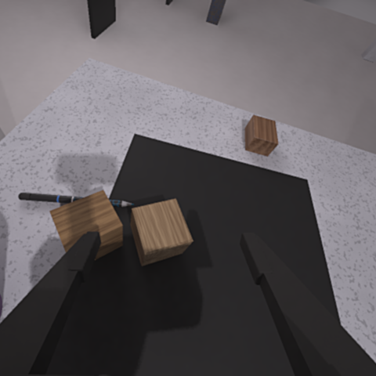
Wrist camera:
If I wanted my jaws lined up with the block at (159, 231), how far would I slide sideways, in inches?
Left: 0.3 inches.
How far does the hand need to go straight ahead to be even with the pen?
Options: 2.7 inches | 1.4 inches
2.7 inches
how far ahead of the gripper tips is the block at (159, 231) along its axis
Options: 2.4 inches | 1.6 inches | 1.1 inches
1.1 inches
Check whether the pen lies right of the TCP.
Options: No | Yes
No
